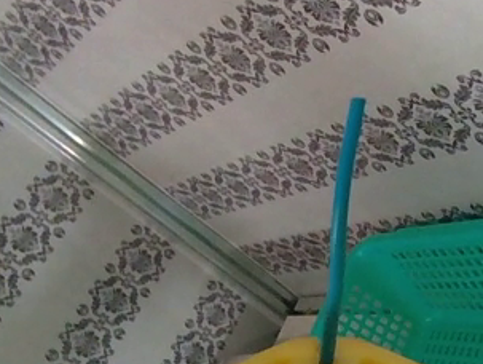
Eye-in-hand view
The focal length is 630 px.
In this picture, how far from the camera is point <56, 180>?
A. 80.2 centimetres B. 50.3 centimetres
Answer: A
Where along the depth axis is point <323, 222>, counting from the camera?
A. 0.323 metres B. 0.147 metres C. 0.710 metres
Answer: C
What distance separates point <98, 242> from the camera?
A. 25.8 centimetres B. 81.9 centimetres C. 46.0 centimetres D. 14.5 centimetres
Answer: B
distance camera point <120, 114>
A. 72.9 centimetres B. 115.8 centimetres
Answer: A
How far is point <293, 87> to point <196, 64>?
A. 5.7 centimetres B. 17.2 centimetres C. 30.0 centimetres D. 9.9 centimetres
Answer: D
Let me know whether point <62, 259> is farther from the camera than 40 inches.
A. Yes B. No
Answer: B
